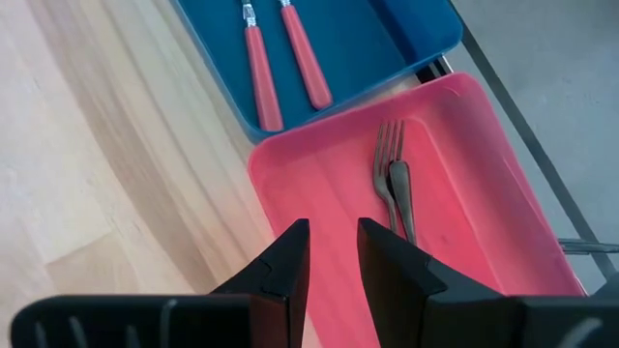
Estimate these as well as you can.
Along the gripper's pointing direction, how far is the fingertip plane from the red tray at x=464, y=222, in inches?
6.1 inches.
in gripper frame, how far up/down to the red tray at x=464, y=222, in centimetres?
Down: 8.3 centimetres.
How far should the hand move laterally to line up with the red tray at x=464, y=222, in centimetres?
Right: 13.2 centimetres.
